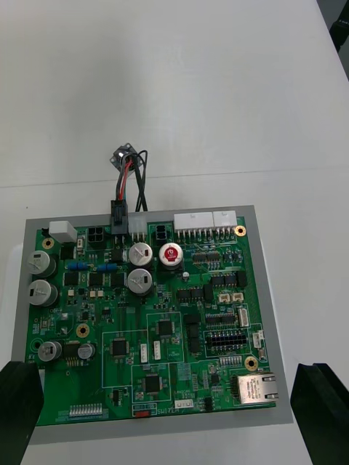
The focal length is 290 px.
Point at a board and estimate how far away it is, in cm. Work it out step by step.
Location: (167, 349)
Edge pixels: (27, 328), (259, 311)
Size in the image = sqrt((259 - 27)^2 + (328 - 311)^2) = 233 px
Real size ≈ 17.5 cm
Depth = focal length * real size / size in the image = 290 * 17.5 / 233 = 21.8 cm
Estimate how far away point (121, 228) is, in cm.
22.6
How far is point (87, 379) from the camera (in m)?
0.200
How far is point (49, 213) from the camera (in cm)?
39.6
